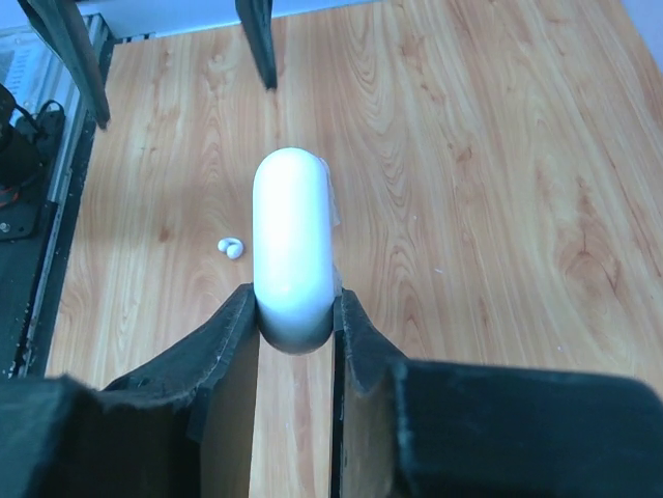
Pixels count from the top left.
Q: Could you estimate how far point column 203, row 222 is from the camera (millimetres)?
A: The camera is 502 millimetres from point column 203, row 222.
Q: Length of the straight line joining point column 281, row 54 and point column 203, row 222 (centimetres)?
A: Roughly 27.5 centimetres in a straight line.
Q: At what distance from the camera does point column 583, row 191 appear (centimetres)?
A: Roughly 47.4 centimetres from the viewpoint.
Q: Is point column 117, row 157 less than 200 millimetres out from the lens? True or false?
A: False
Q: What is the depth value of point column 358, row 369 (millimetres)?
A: Around 79 millimetres.
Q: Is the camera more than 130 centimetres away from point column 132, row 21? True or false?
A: False
